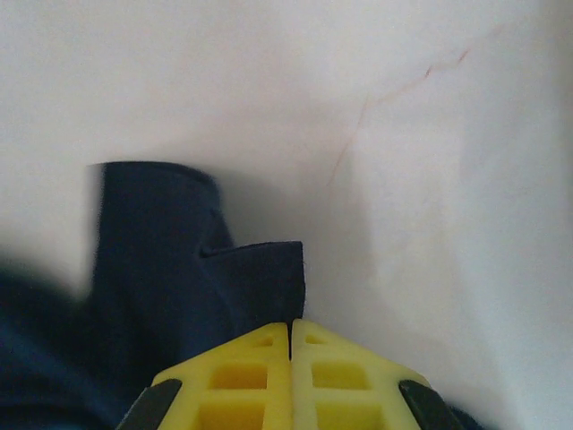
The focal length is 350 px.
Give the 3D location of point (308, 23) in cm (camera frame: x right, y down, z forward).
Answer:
(1.3, -10.3, 18.7)

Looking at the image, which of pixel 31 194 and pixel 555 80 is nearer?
pixel 555 80

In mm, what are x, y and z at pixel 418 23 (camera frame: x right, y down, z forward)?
(70, -100, 182)

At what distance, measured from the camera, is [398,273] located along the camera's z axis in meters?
0.20

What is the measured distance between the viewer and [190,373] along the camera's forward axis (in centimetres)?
6.6

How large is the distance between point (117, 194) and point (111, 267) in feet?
0.14

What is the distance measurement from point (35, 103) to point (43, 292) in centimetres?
11.6

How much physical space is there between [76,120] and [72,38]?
0.152 ft

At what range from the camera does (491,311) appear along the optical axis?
194mm

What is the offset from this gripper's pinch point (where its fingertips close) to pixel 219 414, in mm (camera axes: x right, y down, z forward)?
(-13, 1, -34)

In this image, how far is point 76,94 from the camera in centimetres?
20.5

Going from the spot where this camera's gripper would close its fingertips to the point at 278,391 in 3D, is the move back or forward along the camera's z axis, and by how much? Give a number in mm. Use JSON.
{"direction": "back", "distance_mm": 33}

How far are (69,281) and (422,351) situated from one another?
21.8cm

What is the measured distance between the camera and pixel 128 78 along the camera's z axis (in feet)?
0.66

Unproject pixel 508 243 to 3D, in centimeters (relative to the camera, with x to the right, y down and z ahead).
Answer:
(12.1, 1.5, 18.9)

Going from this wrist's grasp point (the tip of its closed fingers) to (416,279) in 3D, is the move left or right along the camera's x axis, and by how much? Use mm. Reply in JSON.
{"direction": "right", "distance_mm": 73}

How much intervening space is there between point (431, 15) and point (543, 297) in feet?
0.53

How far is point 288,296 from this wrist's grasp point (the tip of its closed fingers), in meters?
0.02

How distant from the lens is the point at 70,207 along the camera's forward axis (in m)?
0.21

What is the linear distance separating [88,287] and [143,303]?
3.8 cm

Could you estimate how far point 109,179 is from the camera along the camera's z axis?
20.8cm

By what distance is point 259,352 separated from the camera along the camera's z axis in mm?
74

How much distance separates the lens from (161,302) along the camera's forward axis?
0.20 m
